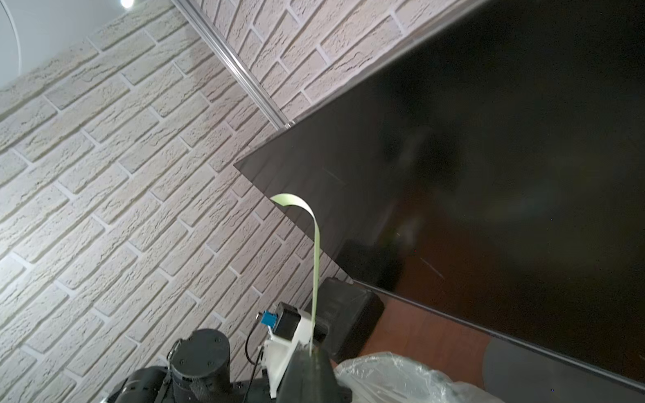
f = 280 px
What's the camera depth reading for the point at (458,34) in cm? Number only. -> 13.0
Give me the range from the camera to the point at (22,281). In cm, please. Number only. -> 56.5
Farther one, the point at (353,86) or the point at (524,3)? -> point at (353,86)
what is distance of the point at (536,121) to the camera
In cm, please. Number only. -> 13.8
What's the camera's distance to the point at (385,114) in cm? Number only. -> 19.9
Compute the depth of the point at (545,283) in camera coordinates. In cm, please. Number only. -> 22.8
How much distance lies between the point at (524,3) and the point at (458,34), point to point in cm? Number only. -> 2.5
